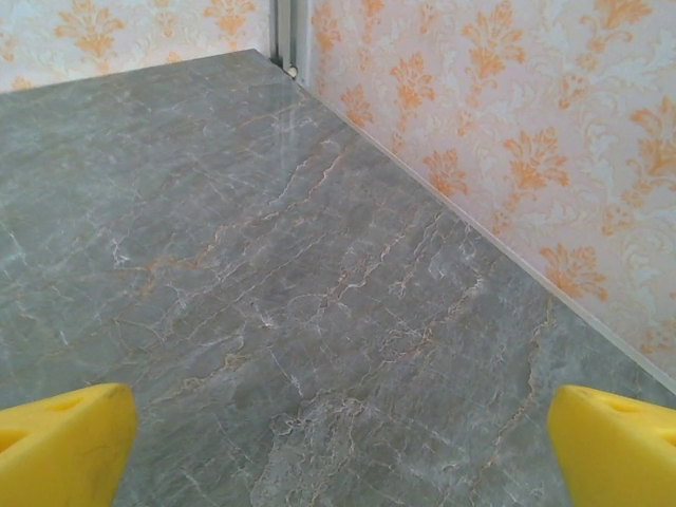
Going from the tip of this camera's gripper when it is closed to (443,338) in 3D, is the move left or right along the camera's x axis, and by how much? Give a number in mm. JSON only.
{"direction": "right", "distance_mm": 58}

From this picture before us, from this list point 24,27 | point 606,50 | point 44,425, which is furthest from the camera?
point 24,27

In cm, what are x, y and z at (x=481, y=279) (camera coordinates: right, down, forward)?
(9.2, 1.9, 27.4)

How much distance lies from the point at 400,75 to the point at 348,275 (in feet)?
0.76

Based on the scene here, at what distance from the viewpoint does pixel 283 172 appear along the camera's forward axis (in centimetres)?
32.8

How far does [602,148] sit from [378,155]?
0.544 ft

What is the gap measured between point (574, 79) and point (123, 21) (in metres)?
0.41

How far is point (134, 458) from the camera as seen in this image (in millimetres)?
181

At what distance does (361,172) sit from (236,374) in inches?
7.59

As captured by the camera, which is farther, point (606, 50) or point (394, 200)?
point (394, 200)

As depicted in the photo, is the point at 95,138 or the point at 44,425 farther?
the point at 95,138

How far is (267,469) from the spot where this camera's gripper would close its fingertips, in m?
0.12

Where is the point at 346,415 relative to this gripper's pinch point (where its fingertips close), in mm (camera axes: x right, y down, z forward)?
(2, 47, 111)

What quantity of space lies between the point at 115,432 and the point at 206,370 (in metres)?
0.13

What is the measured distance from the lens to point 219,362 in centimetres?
21.6

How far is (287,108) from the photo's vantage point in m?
0.40

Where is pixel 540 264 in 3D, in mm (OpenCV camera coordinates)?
(165, 12, 343)

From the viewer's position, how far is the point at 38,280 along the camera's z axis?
0.783 ft

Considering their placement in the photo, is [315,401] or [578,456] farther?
[315,401]

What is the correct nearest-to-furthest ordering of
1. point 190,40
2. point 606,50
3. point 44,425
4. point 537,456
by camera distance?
point 44,425 < point 537,456 < point 606,50 < point 190,40

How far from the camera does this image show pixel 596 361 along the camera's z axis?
0.24 metres

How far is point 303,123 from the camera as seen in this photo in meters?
0.38

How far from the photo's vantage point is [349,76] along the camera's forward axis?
460 millimetres

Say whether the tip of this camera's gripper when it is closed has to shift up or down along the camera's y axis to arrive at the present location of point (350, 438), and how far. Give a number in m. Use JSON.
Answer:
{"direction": "down", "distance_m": 0.055}

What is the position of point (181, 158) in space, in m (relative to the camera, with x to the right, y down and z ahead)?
(-0.128, -0.073, 0.328)

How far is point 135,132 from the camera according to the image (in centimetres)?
34.5

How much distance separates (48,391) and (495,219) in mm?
340
